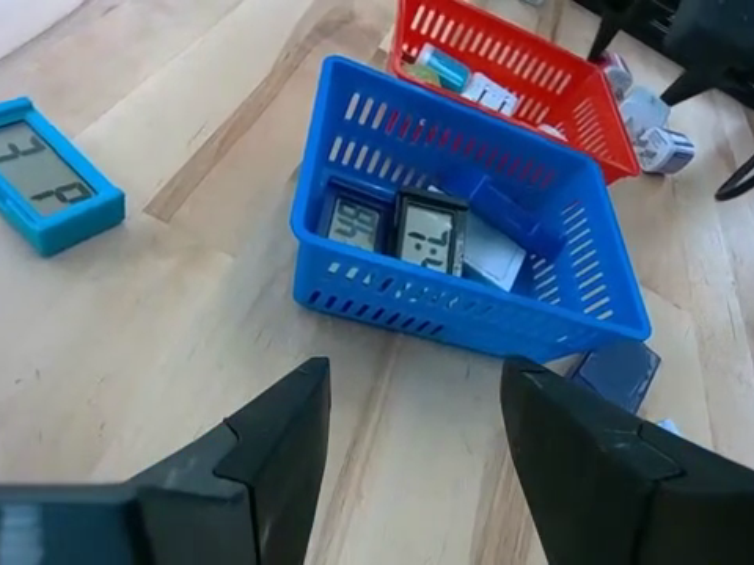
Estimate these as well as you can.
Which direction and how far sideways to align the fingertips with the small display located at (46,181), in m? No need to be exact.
About 0.14 metres to the left.

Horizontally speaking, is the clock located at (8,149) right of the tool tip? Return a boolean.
False

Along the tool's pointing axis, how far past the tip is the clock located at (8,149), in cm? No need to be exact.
Around 10 centimetres forward.

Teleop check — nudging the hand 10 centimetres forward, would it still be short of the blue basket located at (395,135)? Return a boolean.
True

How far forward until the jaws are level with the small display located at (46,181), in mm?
Roughly 97 millimetres.

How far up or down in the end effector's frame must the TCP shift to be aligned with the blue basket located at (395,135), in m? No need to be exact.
Shift 0.04 metres up.

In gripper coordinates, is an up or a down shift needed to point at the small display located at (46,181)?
Shift up.

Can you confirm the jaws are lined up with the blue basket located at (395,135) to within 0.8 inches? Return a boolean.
False

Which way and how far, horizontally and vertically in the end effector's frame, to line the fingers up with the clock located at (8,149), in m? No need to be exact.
You'd move 0.15 metres to the left and 0.04 metres up.

